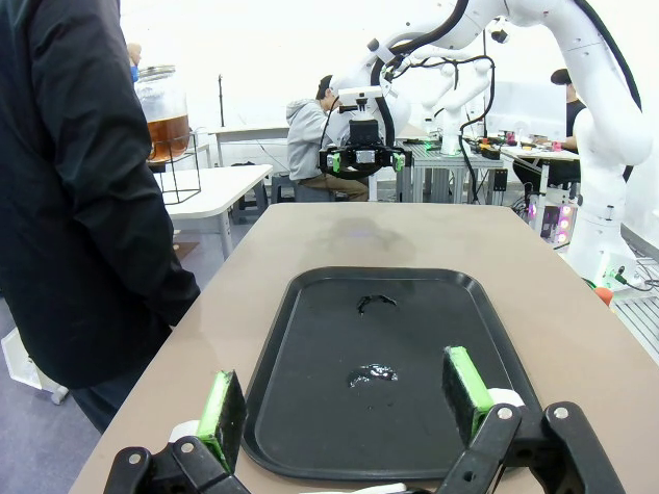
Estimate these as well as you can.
The spot at pixel (277, 355) appears at a camera distance of 0.4 m.
The black tray @ (382, 371) has a depth from the camera of 0.4 m.
In camera coordinates, the spot at pixel (243, 99) has a depth of 3.6 m.
The distance from the camera to the spot at pixel (298, 111) is 2.4 m.
The camera depth at the spot at pixel (379, 158) is 0.6 m.
Relative to the spot at pixel (536, 177), the spot at pixel (196, 238) is further back by 0.7 m.
As the crow flies, the spot at pixel (243, 99) to the black tray @ (382, 371) is 3.8 m.
